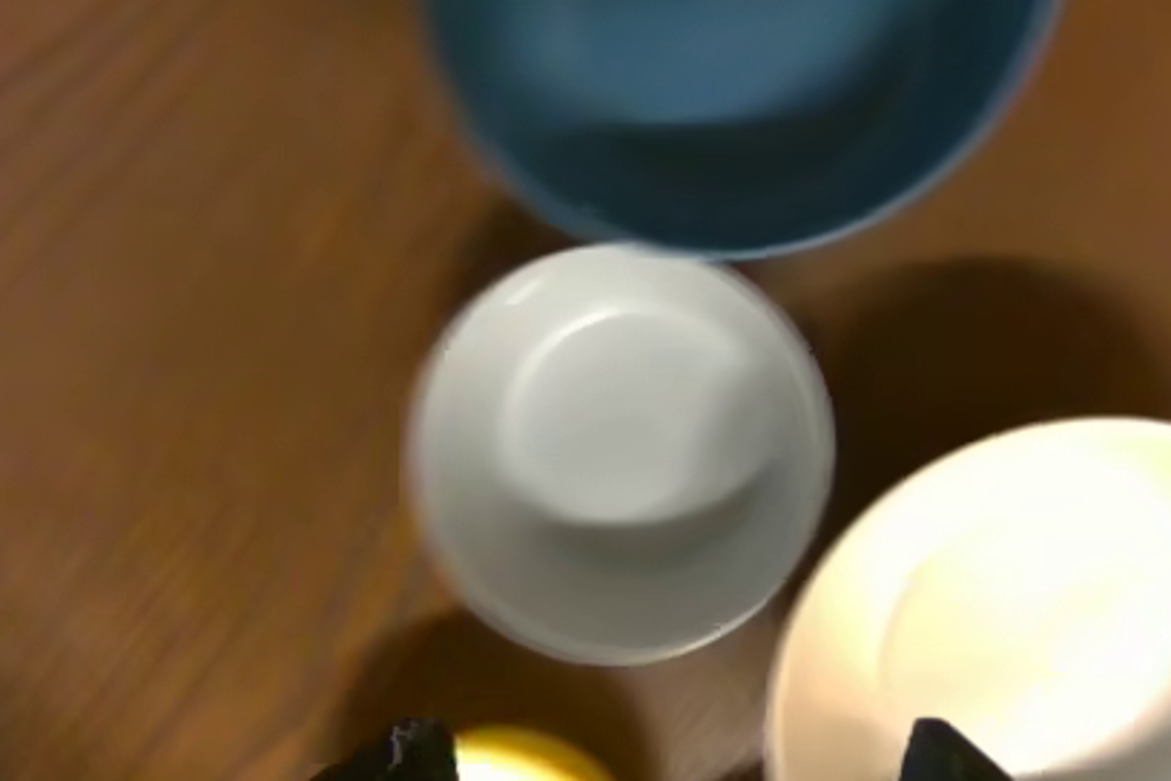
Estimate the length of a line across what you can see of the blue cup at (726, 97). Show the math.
True size ≈ 14.4 cm
Edge pixels: (457, 97), (1008, 97)
Size in the image = 1008 - 457 = 551 px
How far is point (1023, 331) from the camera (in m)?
0.293
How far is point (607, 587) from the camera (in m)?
0.310
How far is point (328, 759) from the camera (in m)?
0.336
